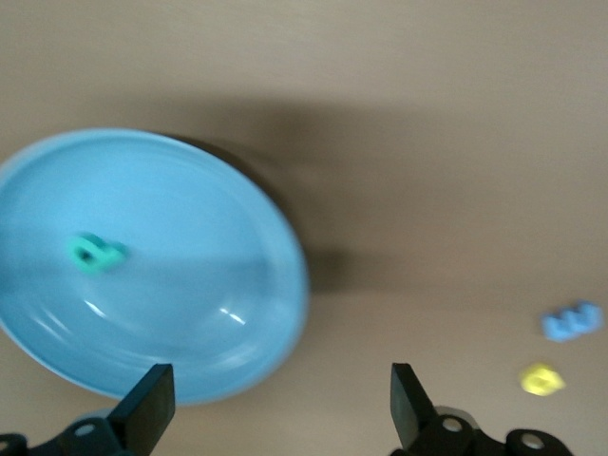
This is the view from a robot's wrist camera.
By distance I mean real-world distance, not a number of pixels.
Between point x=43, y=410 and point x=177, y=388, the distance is 5.1 inches.
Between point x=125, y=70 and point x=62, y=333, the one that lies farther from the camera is point x=62, y=333.
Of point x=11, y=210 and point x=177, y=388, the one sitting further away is point x=177, y=388.
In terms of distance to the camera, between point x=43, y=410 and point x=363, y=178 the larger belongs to point x=43, y=410.
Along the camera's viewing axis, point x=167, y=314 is 10.2 inches out.
